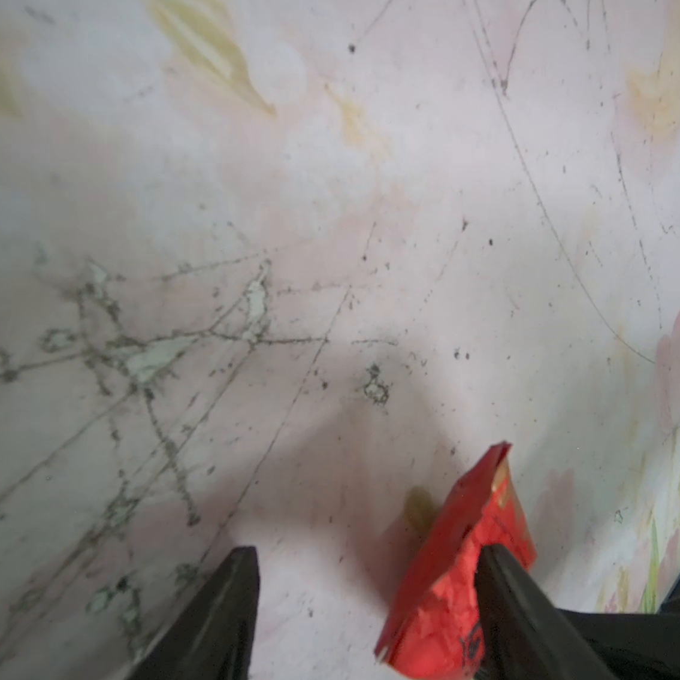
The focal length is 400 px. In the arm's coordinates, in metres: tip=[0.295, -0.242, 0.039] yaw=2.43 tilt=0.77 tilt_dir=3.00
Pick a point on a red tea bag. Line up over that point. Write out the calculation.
Red tea bag: pixel (429, 643)
Going straight down, the gripper lands at: (314, 526)
Error right in the image ≈ 0.018 m
Error up in the image ≈ -0.025 m
Image right, in the arm's axes = (cos(yaw), sin(yaw)) = (cos(2.43), sin(2.43)) = (-0.757, 0.653)
Image up, in the arm's axes = (-sin(yaw), cos(yaw)) = (-0.653, -0.757)
Move = error right * image right + error up * image up = 0.018 * (-0.757, 0.653) + (-0.025) * (-0.653, -0.757) = (0.003, 0.031) m
New position = tip + move = (0.295, -0.242) + (0.003, 0.031) = (0.298, -0.211) m
Length of the move = sqrt(0.003^2 + 0.031^2) = 0.031 m
Lined up before moving (within 0.02 m)? 0.031 >= 0.02, so no
